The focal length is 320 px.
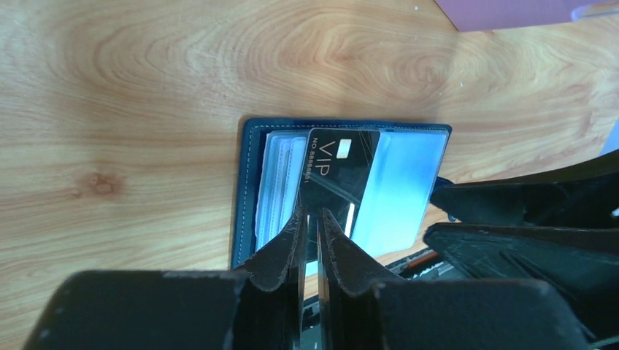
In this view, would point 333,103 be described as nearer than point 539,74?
Yes

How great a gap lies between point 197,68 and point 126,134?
0.125 ft

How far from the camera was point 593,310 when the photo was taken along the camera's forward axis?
0.467 feet

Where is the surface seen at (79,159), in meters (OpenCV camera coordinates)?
(-0.088, -0.007, 0.117)

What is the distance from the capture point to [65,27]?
0.10m

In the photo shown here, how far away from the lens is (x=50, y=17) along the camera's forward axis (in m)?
0.10

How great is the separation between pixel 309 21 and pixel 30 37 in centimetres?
10.3

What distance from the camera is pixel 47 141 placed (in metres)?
0.11

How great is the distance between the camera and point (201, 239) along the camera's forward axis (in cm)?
16.2

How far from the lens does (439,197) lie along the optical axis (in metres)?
0.19

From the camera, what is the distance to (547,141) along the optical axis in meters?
0.39

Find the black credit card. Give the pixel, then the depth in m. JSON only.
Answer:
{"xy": [343, 175], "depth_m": 0.184}

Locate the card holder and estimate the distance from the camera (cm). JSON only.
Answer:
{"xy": [401, 189], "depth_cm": 21.9}

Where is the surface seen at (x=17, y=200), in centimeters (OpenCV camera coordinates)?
(-10.6, 0.8, 11.1)

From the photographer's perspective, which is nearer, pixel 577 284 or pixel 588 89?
pixel 577 284

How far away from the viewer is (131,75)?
0.12 m

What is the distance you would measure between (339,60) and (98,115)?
0.11 metres

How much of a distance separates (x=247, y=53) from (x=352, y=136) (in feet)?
0.23

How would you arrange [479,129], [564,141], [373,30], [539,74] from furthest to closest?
[564,141] → [539,74] → [479,129] → [373,30]
